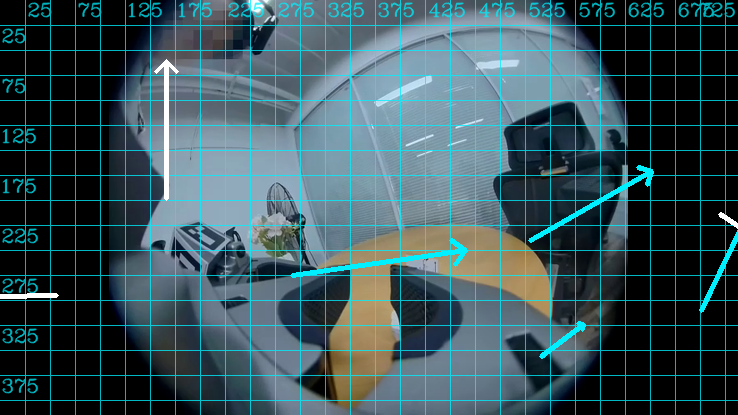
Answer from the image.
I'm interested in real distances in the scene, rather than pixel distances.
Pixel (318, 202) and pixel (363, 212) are 26 inches apart.
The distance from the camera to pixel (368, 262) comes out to 23 inches.
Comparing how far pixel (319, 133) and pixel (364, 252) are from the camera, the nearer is pixel (364, 252).
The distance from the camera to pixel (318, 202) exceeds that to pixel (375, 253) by 31 inches.
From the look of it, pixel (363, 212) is 46 inches from the camera.
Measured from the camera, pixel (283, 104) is 49 inches away.
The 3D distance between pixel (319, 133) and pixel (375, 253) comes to 56 inches.
